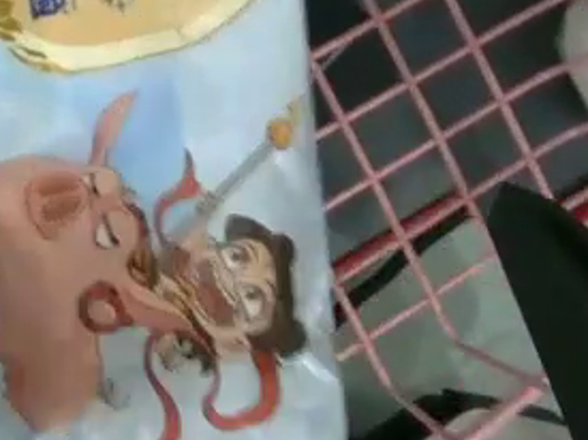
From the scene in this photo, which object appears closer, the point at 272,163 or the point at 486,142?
the point at 272,163

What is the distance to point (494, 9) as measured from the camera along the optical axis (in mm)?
372

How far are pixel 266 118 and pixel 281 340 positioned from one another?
37mm

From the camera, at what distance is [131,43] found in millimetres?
114

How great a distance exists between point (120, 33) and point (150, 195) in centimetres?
2.8

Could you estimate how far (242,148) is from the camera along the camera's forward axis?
0.379ft

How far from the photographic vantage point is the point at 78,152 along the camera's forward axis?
111 millimetres

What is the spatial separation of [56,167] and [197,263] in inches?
1.09

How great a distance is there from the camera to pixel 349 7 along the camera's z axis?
0.364 metres

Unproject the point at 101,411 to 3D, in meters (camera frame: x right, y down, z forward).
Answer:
(-0.031, 0.031, 0.110)

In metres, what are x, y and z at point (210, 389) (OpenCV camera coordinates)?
(-0.014, 0.028, 0.114)

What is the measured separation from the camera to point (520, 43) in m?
0.371

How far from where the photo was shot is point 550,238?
117mm

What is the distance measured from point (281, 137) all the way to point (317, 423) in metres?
0.049

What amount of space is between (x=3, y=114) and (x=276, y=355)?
61 millimetres

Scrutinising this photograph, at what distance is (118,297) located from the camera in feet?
0.356

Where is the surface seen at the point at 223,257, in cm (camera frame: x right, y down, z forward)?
(-1.2, 0.6, 11.3)

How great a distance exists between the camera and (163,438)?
11.3cm

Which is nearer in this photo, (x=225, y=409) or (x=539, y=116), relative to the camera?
(x=225, y=409)

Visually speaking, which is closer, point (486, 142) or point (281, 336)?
point (281, 336)

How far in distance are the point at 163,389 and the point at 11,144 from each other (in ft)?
0.156
